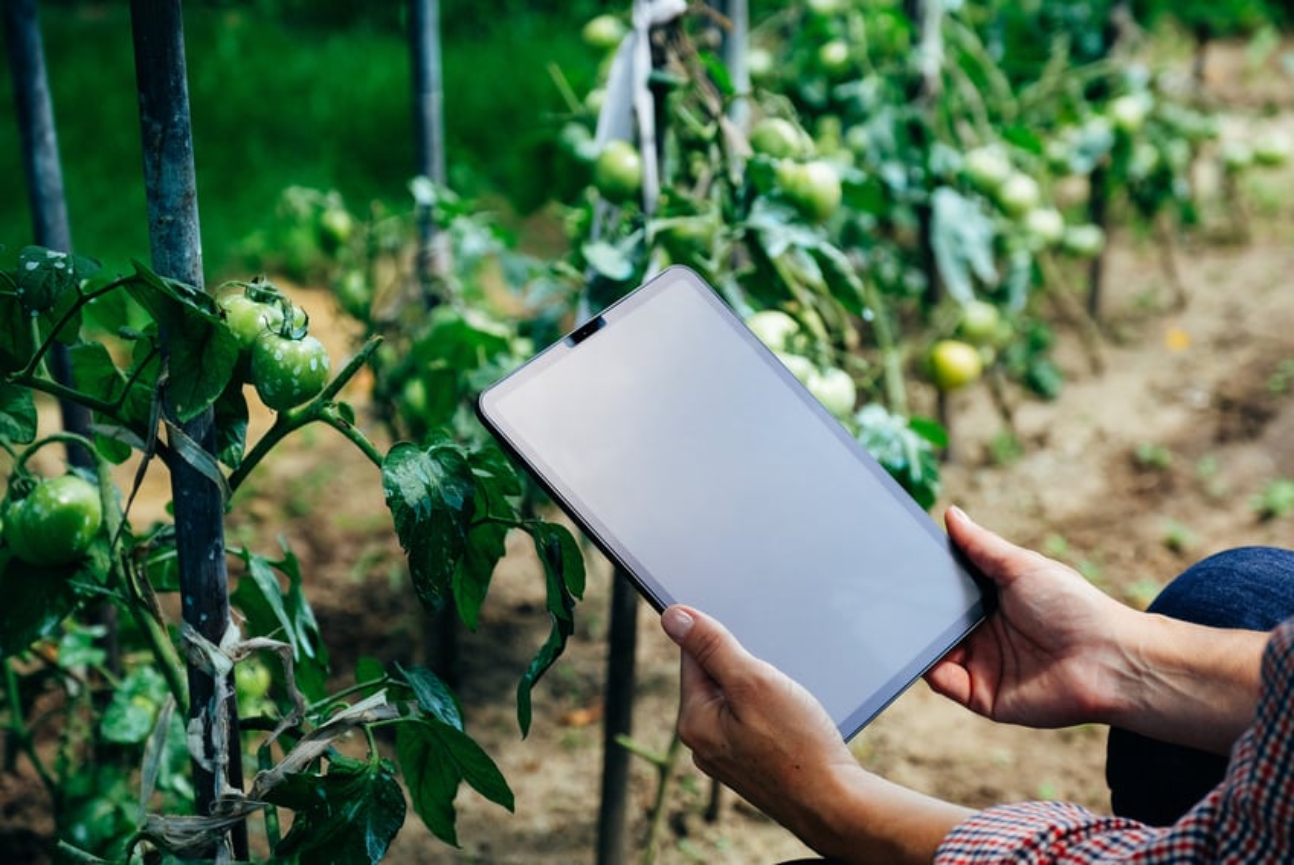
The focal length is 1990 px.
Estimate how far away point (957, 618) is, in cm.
106.9
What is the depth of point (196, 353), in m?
0.895
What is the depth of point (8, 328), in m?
0.908
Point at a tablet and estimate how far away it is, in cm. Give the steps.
Position in the image: (739, 496)
Edges: (551, 345), (936, 656)
Size in pixels = sqrt((936 - 551)**2 + (656 - 345)**2) = 495 px
Physical size ~ 26.3 cm
Depth = focal length * physical size / size in pixels = 1990 * 26.3 / 495 = 105.7 cm
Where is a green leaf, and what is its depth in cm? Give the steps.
Position in the image: (559, 604)
Edges: (527, 734), (565, 528)
Size in pixels = sqrt((565 - 527)**2 + (734 - 528)**2) = 209 px
Physical size ~ 10.2 cm
Depth = focal length * physical size / size in pixels = 1990 * 10.2 / 209 = 97.1 cm
